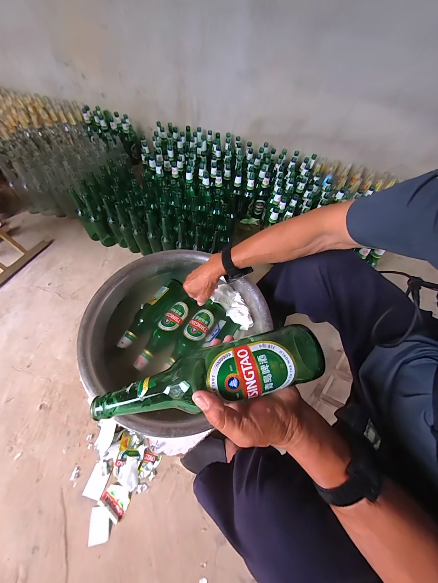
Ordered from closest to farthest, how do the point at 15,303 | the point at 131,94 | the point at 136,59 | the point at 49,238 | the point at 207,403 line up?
1. the point at 207,403
2. the point at 15,303
3. the point at 49,238
4. the point at 136,59
5. the point at 131,94

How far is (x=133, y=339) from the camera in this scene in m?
0.53

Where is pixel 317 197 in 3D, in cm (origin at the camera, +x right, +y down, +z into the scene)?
(54.3, -51.8, 112.2)

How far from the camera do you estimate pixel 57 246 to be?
1.01 m

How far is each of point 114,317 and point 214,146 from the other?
47.99 inches

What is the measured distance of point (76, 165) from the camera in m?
1.02

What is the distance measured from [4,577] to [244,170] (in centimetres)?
182.1

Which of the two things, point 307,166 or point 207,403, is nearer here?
point 207,403

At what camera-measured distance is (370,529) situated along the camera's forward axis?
20.0 cm

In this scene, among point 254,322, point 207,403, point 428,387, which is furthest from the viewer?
point 254,322

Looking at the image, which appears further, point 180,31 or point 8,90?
point 8,90

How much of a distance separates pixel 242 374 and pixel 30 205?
1479 mm

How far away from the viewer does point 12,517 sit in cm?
51.9

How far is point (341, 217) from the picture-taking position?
0.30m

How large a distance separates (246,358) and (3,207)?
1580 mm

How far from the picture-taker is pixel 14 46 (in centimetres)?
126.0

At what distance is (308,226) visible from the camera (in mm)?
329

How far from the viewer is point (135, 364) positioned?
505 millimetres

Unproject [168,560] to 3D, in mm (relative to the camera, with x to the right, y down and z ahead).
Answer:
(-124, 659, 499)

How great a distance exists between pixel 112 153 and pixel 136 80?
508mm

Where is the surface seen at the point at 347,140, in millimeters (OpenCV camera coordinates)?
(736, -868, 1168)

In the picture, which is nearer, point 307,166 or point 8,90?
point 307,166

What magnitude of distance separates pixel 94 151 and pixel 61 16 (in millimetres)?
697
